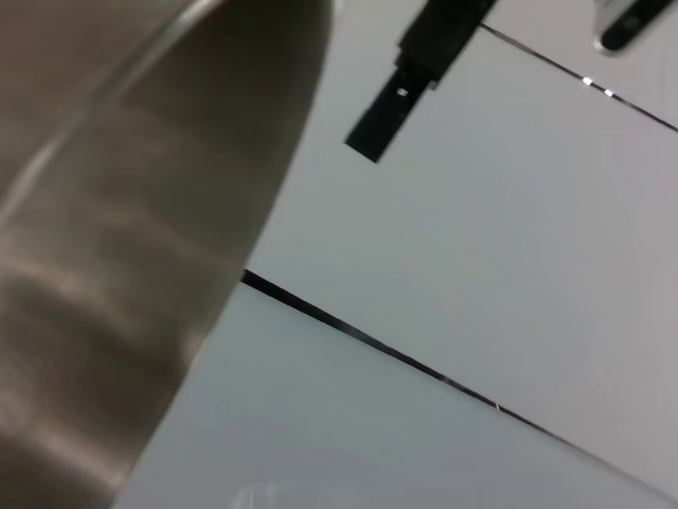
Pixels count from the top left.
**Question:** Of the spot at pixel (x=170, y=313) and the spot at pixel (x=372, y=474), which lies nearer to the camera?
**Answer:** the spot at pixel (x=170, y=313)

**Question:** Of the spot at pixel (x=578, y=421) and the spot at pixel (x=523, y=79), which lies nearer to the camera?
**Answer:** the spot at pixel (x=523, y=79)

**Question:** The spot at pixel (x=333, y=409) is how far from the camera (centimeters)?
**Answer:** 72.8cm

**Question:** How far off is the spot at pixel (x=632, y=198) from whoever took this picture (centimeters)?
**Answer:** 73.3cm

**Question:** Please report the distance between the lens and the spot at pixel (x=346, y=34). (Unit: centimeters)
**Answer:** 74.9cm

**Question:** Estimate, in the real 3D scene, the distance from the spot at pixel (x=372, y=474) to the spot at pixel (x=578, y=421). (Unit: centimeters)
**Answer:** 32.6cm

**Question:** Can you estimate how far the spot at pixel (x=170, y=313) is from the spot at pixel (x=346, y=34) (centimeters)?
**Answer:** 56.1cm

